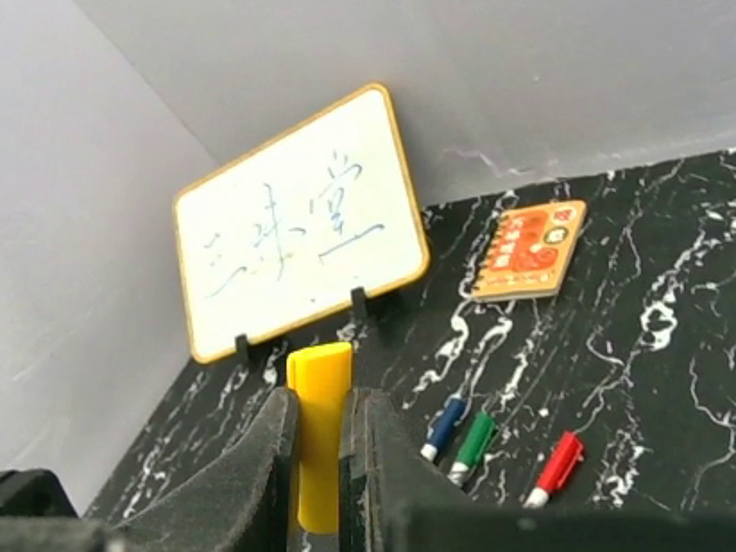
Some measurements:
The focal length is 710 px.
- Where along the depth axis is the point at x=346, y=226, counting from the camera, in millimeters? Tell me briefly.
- I'd estimate 693 mm.
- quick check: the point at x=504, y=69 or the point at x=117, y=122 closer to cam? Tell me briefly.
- the point at x=504, y=69
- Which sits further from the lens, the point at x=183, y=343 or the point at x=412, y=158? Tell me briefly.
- The point at x=183, y=343 is further away.
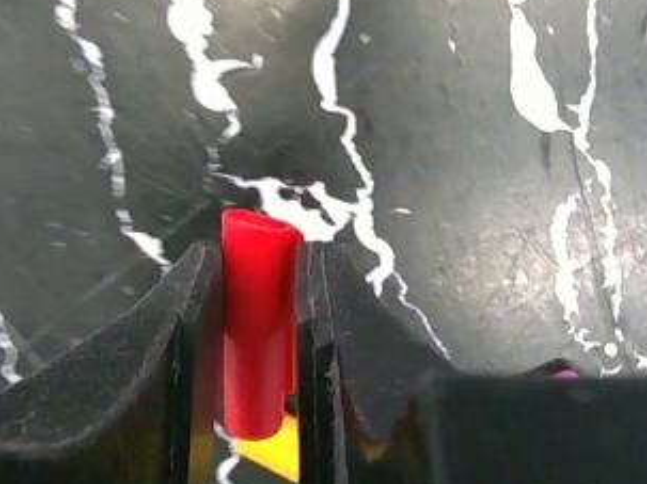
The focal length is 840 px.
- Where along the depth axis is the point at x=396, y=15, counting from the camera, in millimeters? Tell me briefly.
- I'd estimate 176 mm.
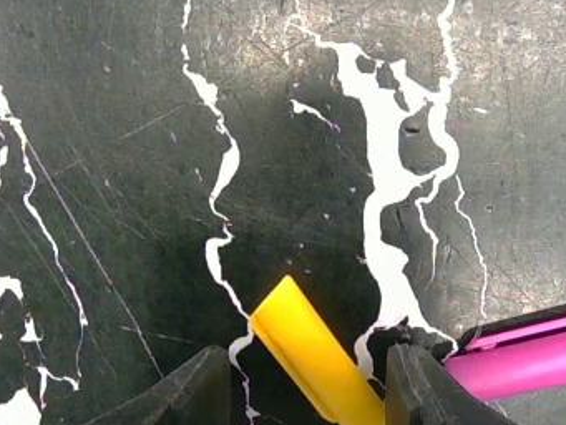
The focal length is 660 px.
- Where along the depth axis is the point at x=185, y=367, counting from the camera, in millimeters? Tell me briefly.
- I'd estimate 123 mm.
